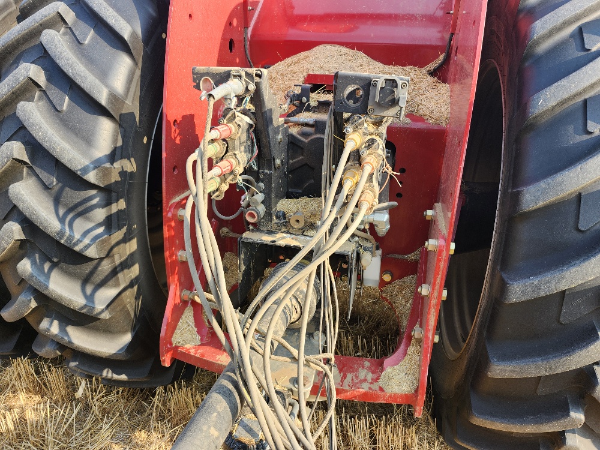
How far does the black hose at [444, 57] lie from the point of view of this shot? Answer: About 2.27 m.
